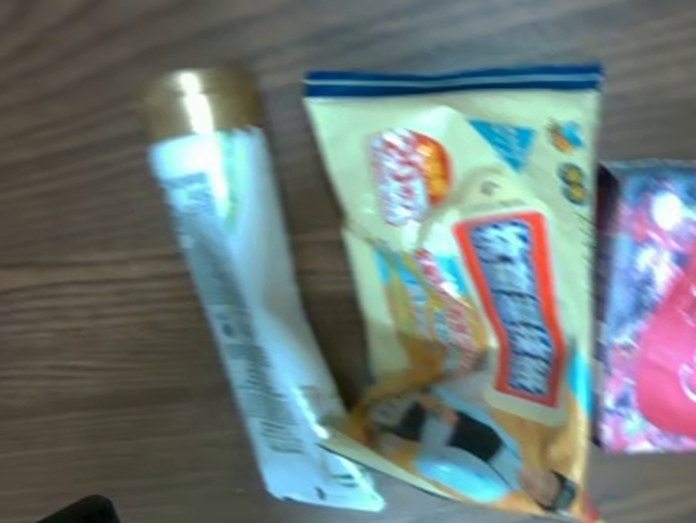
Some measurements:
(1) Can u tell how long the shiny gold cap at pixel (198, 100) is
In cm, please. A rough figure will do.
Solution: approx. 5 centimeters
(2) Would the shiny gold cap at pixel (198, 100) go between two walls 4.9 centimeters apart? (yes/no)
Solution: yes
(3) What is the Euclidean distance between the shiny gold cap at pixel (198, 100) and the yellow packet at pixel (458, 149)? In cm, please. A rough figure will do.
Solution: approx. 11 centimeters
